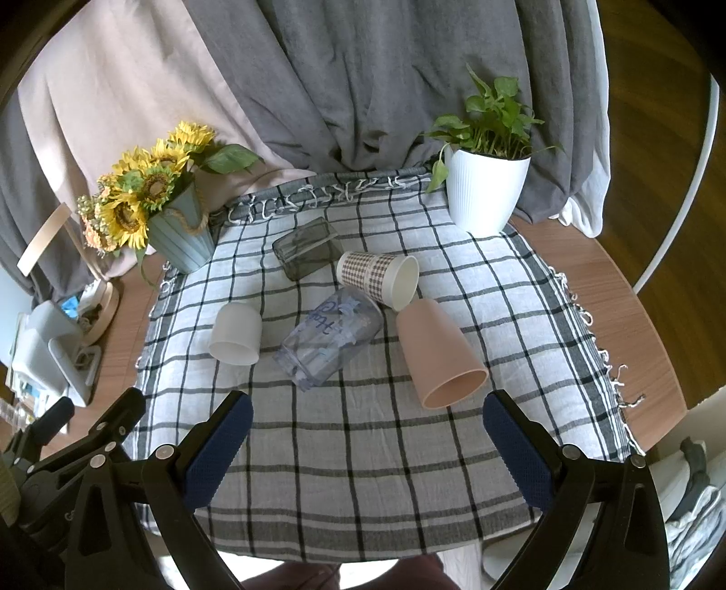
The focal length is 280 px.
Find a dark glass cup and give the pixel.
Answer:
(309, 252)

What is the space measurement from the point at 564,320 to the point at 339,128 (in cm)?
50.0

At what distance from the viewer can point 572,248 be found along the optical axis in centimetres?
41.4

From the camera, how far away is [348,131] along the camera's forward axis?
445 millimetres

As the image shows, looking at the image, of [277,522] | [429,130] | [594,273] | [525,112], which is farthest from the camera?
[429,130]

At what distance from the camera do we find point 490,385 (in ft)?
0.962

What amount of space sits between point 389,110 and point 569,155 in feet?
1.038

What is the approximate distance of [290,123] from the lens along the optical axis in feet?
1.332

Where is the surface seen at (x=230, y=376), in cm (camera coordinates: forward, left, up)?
(33.7, 18.3, -8.7)

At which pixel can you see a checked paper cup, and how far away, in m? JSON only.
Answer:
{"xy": [379, 277], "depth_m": 0.332}

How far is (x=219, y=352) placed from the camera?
318 mm

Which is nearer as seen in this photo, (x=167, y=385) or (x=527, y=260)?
(x=167, y=385)

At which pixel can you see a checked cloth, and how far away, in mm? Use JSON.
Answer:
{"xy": [363, 454], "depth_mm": 267}

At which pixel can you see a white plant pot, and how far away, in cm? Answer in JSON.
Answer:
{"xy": [486, 191], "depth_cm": 36.4}

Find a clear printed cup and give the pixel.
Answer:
[331, 343]

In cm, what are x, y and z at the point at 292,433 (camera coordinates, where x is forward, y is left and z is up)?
(28.8, 8.4, -13.7)

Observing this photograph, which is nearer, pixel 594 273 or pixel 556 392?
pixel 556 392

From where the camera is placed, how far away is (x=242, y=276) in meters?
0.446

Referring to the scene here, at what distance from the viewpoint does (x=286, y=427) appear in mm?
292

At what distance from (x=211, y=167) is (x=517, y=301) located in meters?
0.531

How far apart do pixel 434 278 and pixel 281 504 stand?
13.96 inches

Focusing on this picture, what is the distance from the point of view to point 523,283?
1.219 ft

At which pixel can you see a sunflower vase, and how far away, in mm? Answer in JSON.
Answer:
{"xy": [182, 227], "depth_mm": 394}
